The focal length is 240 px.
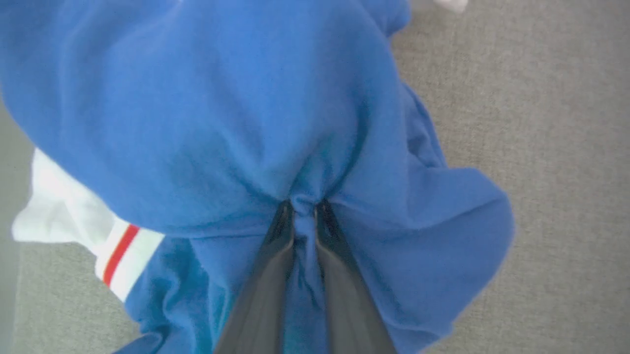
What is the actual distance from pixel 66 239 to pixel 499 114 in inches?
9.15

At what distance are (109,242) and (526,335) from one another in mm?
210

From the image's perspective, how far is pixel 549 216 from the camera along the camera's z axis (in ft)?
0.410

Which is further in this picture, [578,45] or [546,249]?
[578,45]

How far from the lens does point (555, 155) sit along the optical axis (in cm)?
13.0

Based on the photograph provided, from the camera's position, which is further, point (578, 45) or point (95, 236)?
point (578, 45)

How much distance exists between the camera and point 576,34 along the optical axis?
0.146 m

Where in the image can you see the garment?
(221, 108)

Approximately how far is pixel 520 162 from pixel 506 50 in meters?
0.067

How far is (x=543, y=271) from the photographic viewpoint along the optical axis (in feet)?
0.400

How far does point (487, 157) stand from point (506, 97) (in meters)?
0.038

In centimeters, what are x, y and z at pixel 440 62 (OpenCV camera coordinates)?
(7.1, -6.1, 13.3)

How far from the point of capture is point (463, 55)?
13.4 centimetres

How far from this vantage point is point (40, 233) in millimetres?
113

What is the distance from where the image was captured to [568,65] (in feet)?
0.459

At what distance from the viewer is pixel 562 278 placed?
0.122 m

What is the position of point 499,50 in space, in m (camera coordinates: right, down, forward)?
(0.109, -0.072, 0.137)
